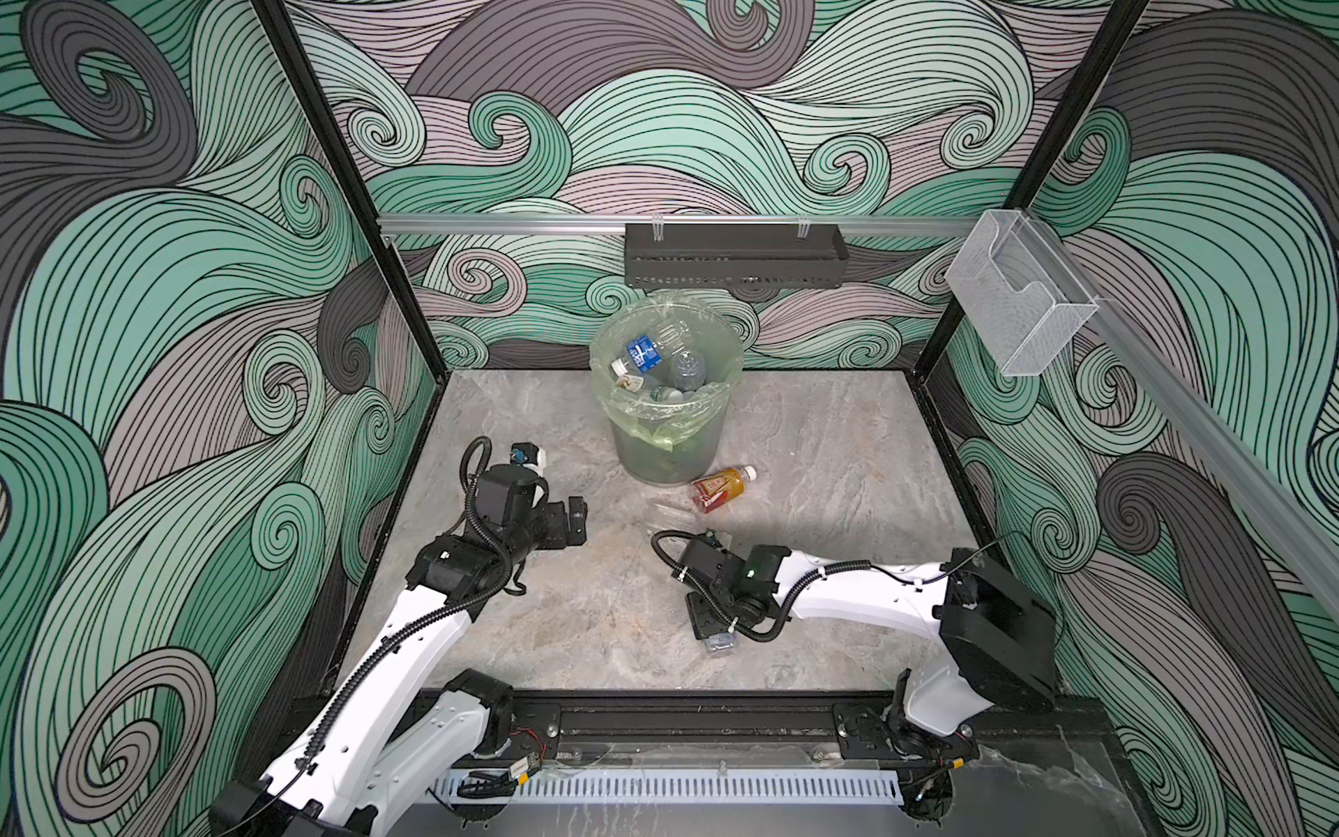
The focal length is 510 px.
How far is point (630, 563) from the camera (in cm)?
92.4
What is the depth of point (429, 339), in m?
1.180
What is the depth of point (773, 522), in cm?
97.3
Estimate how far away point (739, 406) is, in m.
1.168
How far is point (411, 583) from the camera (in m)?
0.503
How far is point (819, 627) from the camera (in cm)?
85.0
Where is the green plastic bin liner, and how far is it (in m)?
(716, 332), 0.944 m
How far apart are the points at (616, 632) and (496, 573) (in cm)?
38.3
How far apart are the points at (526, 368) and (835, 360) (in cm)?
77.1
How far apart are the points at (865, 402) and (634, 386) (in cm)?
57.9
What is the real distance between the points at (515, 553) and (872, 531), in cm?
68.7
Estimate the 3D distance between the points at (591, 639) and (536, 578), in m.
0.148
